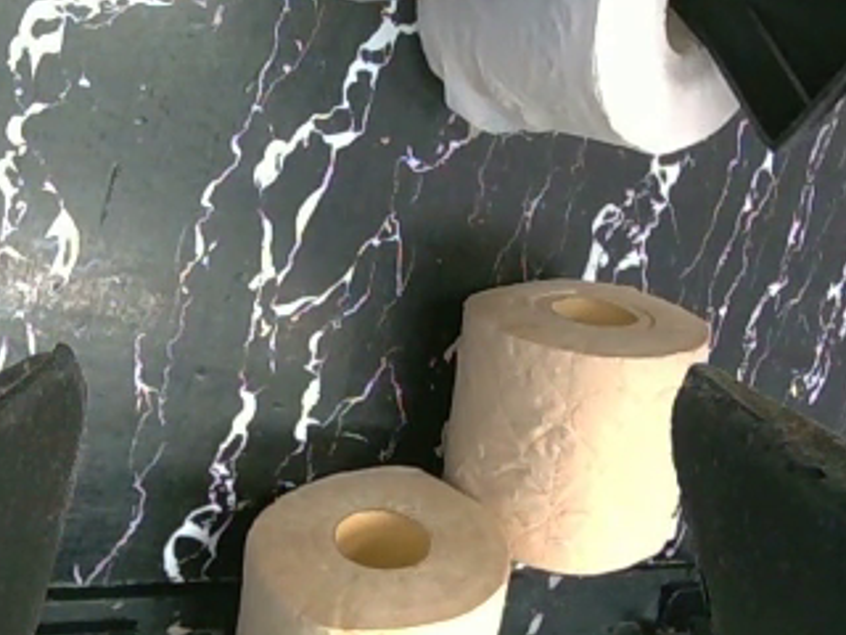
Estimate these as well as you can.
Prompt: If this image were projected onto a thin screen and watched from behind the screen, would the round tan paper roll at (376, 572) appear to the right or left of the printed white roll at (569, 43)?
A: left B: right
Response: B: right

Prompt: Would it be wrong to deny that the printed white roll at (569, 43) is to the left of the round tan paper roll at (376, 572), from the camera's perspective?
A: yes B: no
Response: B: no

